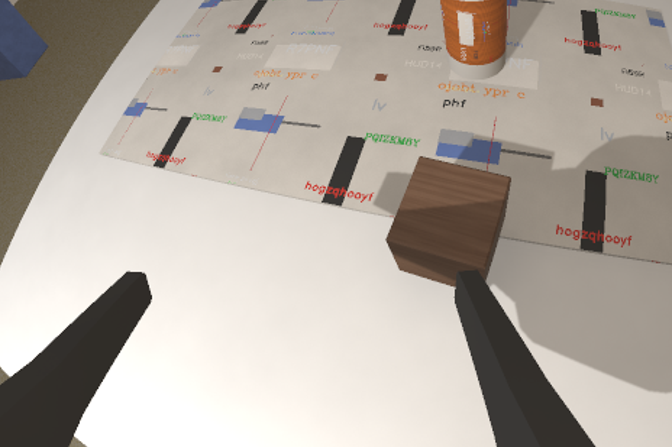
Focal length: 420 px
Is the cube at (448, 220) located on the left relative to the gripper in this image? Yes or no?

No

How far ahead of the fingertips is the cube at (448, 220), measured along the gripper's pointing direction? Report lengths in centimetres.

Approximately 6.2cm

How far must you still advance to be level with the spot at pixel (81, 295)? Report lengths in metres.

Approximately 0.122m

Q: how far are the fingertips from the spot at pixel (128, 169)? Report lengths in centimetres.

Approximately 28.0cm

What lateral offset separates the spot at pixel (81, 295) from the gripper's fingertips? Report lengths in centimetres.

20.0cm left

